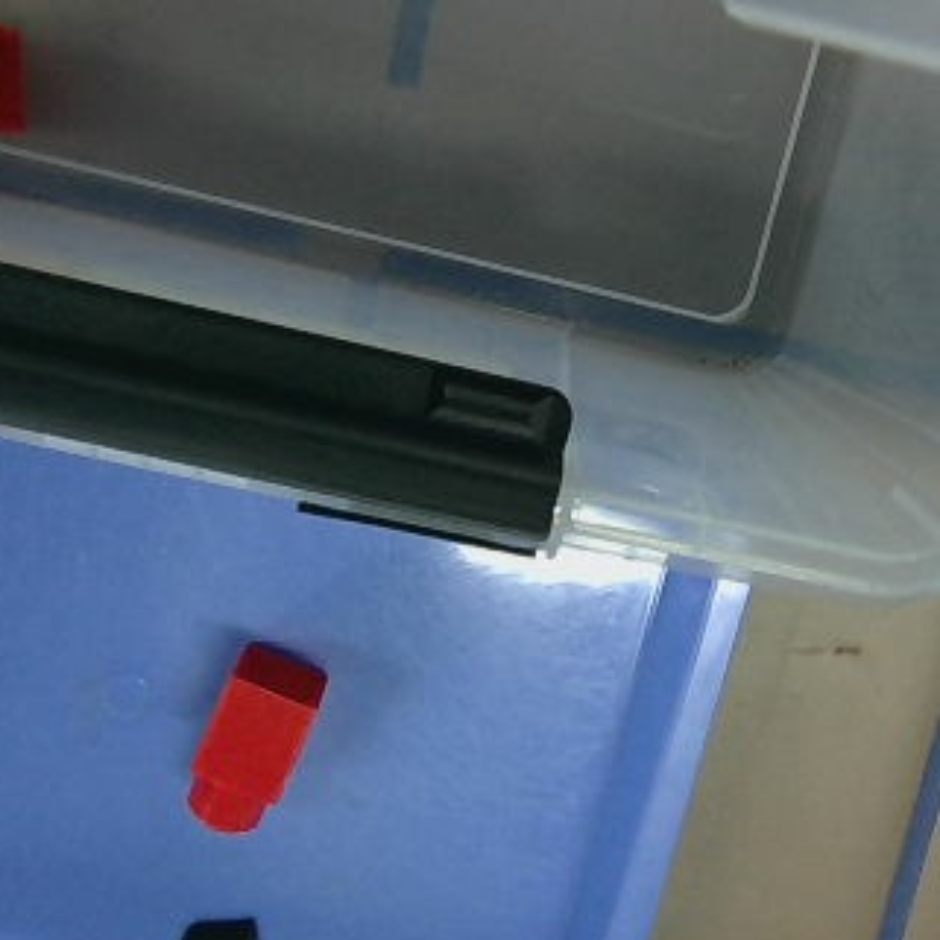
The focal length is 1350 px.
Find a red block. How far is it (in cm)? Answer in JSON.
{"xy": [262, 715], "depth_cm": 44.7}
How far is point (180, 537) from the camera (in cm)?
46.3
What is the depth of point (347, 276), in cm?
44.6
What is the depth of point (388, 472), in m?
0.28
